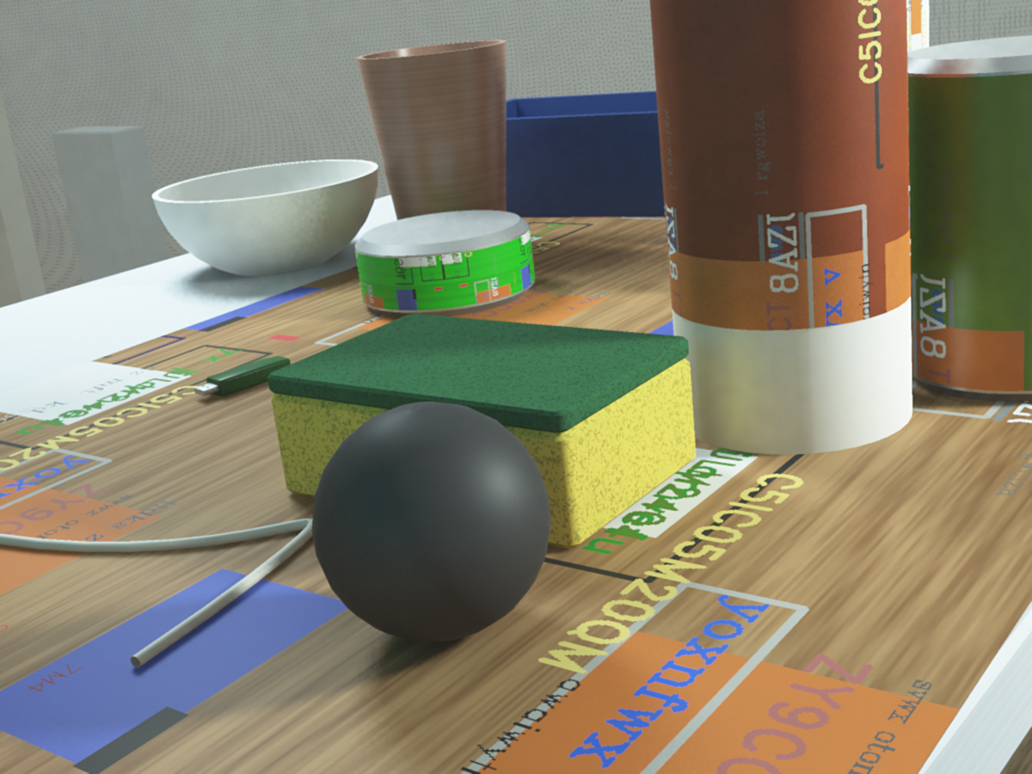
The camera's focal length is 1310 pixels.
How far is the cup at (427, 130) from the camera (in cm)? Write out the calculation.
Physical size ≈ 7.0 cm
Endpoints: (376, 135), (505, 124)
Apparent size = √((505 − 376)² + (135 − 124)²) = 129 px
Depth = focal length × physical size ÷ apparent size = 1310 × 7.0 ÷ 129 = 71.1 cm
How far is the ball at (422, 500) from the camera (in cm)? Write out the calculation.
Physical size ≈ 5.5 cm
Endpoints: (386, 411), (475, 632)
Apparent size = √((475 − 386)² + (632 − 411)²) = 238 px
Depth = focal length × physical size ÷ apparent size = 1310 × 5.5 ÷ 238 = 30.3 cm
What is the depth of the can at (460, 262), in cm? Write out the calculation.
Physical size ≈ 8.2 cm
Endpoints: (359, 276), (531, 253)
Apparent size = √((531 − 359)² + (276 − 253)²) = 174 px
Depth = focal length × physical size ÷ apparent size = 1310 × 8.2 ÷ 174 = 61.7 cm
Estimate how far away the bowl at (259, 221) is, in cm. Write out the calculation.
Physical size ≈ 11.2 cm
Endpoints: (170, 233), (371, 206)
Apparent size = √((371 − 170)² + (233 − 206)²) = 203 px
Depth = focal length × physical size ÷ apparent size = 1310 × 11.2 ÷ 203 = 72.3 cm
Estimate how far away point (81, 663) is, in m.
0.323
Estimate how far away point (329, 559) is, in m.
0.296
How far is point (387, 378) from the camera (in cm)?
38.6
